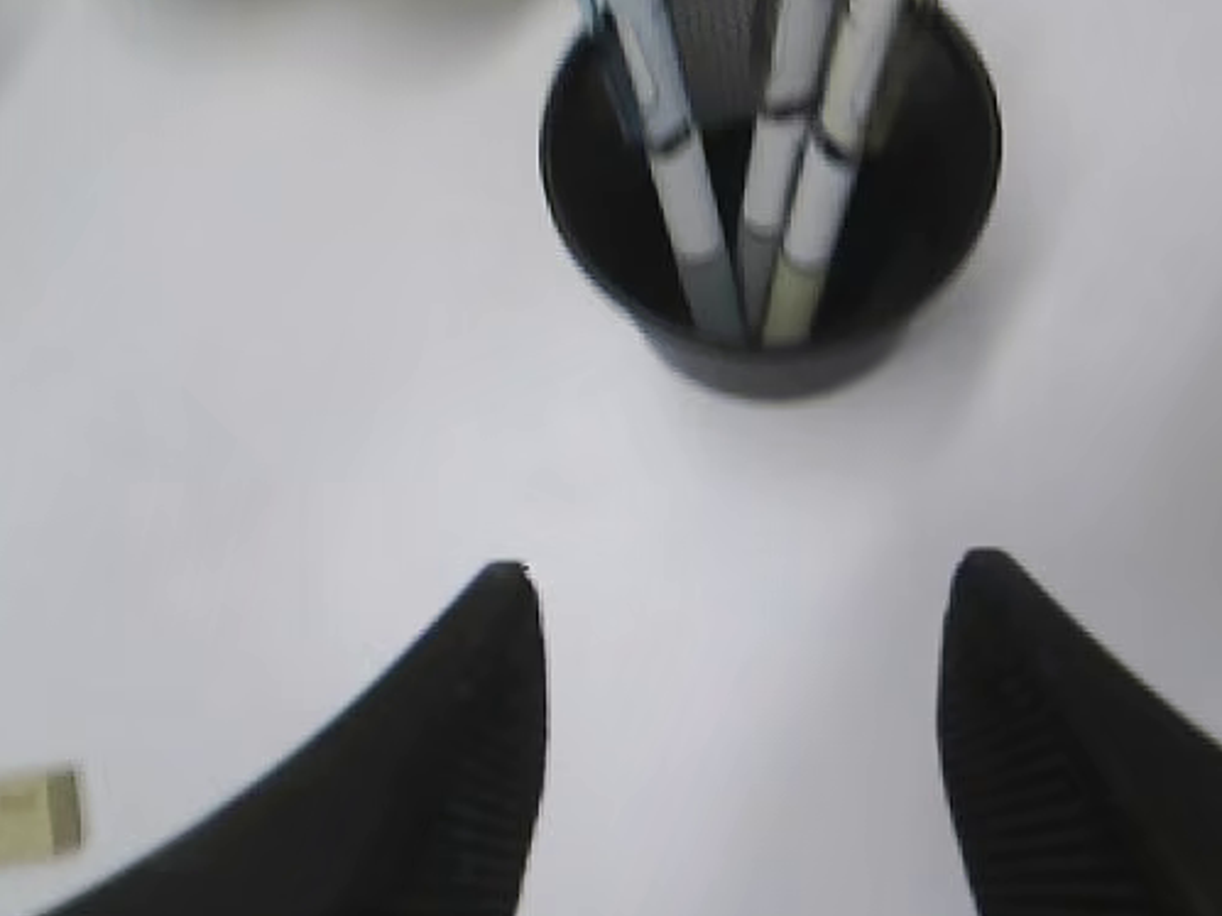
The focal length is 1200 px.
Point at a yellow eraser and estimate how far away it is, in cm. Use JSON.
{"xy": [25, 816], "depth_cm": 29.2}
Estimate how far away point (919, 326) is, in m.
0.303
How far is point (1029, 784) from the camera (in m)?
0.092
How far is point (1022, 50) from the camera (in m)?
0.312
